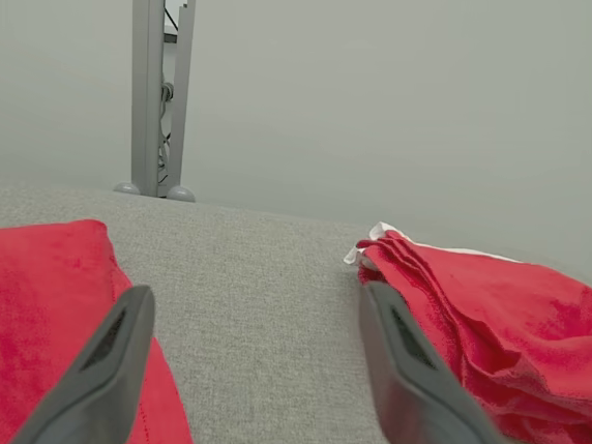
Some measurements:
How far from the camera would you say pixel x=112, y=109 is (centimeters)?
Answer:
61.8 centimeters
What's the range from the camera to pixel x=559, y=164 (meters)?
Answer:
0.695 meters
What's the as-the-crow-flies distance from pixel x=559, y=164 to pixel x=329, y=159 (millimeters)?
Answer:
298 millimeters
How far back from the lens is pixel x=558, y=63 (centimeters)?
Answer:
62.9 centimeters
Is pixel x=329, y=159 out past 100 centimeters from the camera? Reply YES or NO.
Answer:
NO
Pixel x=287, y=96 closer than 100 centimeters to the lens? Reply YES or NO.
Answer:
YES
